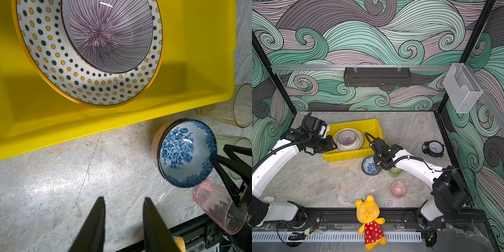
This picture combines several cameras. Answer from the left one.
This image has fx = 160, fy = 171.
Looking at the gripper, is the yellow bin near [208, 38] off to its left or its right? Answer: Right
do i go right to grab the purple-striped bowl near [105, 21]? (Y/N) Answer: N
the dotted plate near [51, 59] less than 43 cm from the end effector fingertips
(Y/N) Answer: Y
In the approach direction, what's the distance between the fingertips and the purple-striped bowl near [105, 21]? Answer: Approx. 19 cm
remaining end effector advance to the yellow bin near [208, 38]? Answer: Approx. 26 cm
